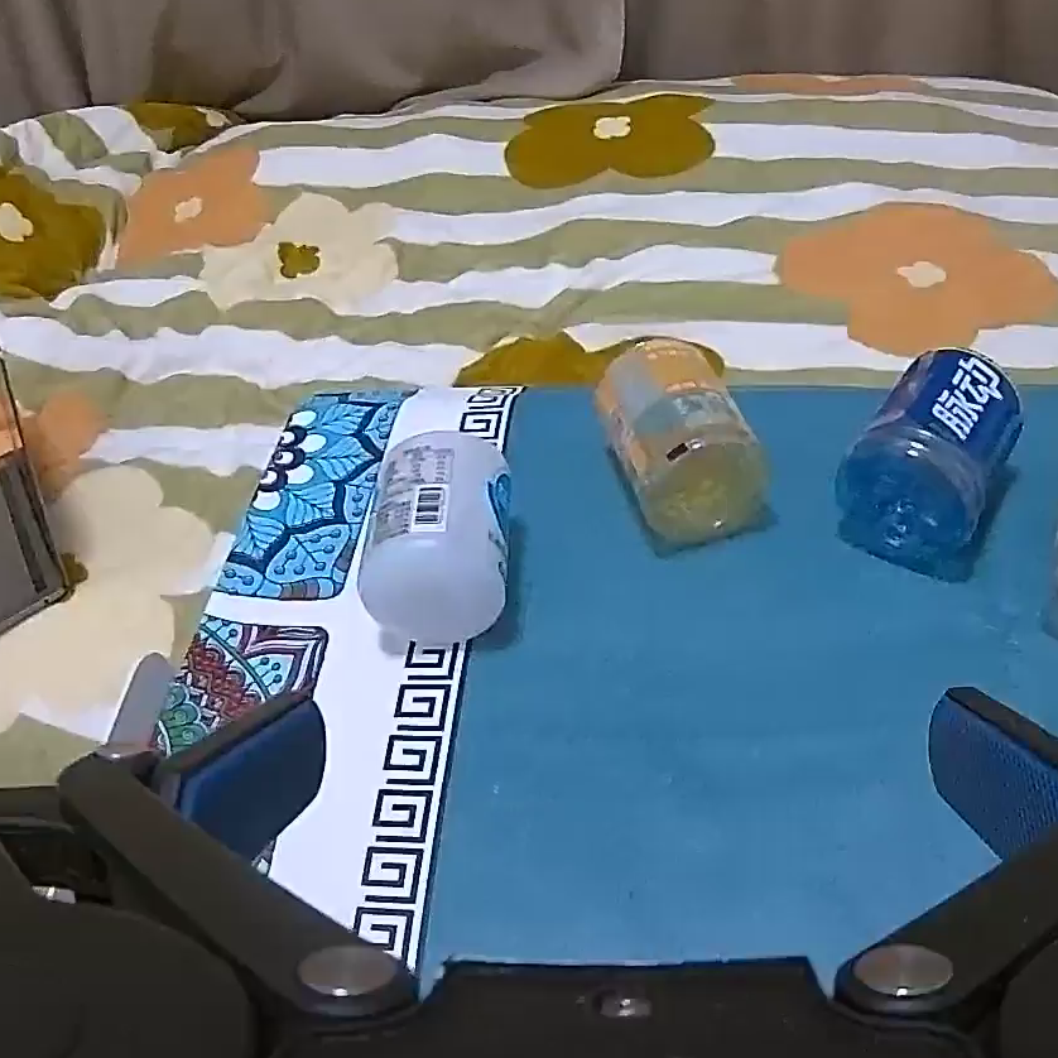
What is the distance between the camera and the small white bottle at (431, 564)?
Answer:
351 millimetres or so.
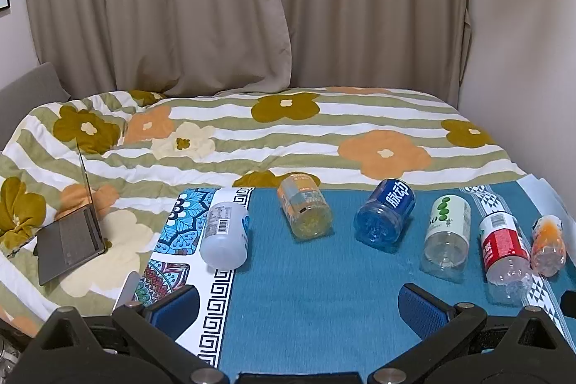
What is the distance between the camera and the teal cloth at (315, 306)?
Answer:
349 millimetres or so.
